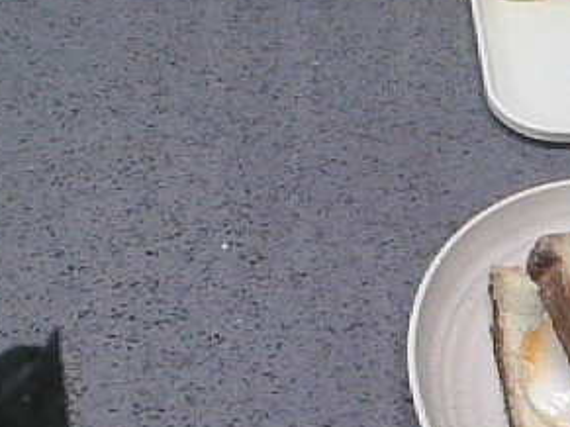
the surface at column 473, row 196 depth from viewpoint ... 0.446 m.
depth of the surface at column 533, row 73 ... 0.502 m.
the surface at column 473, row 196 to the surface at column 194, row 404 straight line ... 0.162 m.
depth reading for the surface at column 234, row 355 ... 0.390 m.
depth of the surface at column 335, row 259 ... 0.422 m.
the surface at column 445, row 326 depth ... 0.386 m.
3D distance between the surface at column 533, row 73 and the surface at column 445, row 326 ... 0.181 m.
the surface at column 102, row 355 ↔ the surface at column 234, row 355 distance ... 0.050 m.
